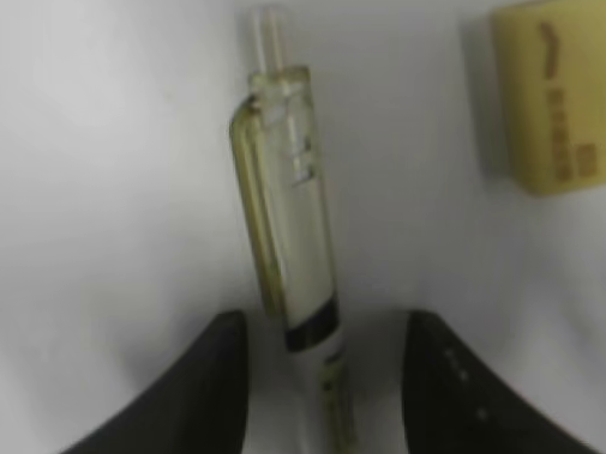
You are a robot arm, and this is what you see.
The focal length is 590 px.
**I need the actual distance from the point at (364, 189) to the pen @ (293, 290), not the on-screen one.
A. 3.6in B. 1.8in C. 7.1in D. 0.9in**
D

**At what distance from the camera does the pen @ (293, 290) appear?
A. 3.1in B. 4.4in**
B

**For this image, determine the depth of the point at (304, 42).
A. 4.1in B. 0.7in C. 1.3in D. 2.3in**
A

